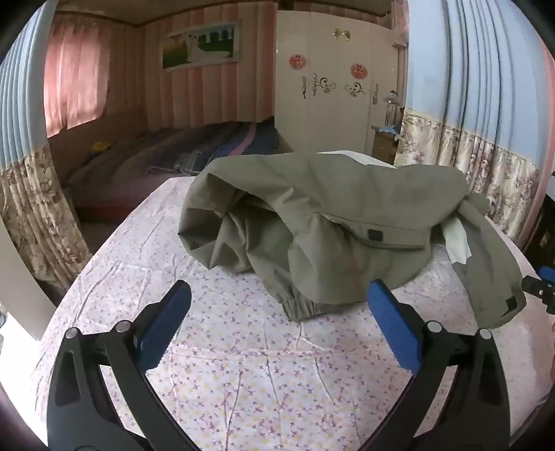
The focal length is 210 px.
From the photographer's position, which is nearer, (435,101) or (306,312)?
(306,312)

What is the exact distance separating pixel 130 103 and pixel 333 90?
9.071 feet

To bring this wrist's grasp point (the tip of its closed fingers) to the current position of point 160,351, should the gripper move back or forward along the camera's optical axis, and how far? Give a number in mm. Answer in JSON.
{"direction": "back", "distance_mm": 65}

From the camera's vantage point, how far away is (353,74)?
6.569 ft

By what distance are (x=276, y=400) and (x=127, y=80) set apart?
3492 millimetres

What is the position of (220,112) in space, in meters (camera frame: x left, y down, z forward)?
(0.888, -1.716, 2.945)

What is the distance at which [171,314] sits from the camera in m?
0.080

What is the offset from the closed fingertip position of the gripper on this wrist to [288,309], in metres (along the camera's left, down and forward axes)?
(-0.012, 0.063, 0.096)

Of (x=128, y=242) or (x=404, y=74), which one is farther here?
(x=404, y=74)

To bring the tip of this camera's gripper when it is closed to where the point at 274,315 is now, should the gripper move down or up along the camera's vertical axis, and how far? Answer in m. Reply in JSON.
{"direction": "down", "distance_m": 0.076}

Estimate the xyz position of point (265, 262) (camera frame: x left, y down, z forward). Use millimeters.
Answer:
(14, 45, 242)

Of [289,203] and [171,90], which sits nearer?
[289,203]

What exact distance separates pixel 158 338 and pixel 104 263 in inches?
13.61

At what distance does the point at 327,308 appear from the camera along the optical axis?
0.718 ft

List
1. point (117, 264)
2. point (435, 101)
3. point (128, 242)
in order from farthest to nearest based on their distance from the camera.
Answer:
point (435, 101)
point (128, 242)
point (117, 264)

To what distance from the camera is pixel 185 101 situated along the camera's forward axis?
283.9cm

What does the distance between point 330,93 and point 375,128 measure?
706mm

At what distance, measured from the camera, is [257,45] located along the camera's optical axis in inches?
90.77

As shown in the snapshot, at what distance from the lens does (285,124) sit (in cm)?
250.7

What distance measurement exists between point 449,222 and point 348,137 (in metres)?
2.433

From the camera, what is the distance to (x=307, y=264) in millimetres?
206

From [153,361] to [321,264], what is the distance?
0.161 metres

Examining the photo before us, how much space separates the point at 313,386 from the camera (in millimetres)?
164

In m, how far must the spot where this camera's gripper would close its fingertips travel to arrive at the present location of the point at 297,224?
0.088

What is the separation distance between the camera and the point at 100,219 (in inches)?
64.57

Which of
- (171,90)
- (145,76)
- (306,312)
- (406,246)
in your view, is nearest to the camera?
(306,312)

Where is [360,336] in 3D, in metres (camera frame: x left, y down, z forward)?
(-0.097, 0.132, 0.211)
